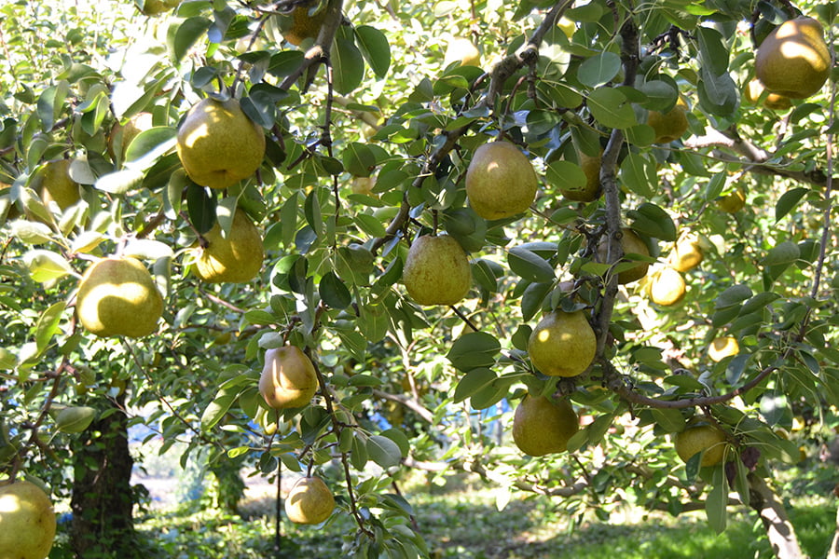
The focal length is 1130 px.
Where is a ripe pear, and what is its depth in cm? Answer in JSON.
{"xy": [219, 143], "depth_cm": 109.6}
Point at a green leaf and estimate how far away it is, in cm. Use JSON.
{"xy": [347, 66], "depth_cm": 132.7}
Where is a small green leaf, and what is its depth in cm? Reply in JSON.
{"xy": [529, 265], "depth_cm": 134.1}
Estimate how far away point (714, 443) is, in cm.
146.3
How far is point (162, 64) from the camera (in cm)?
118.7
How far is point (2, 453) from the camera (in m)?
1.338
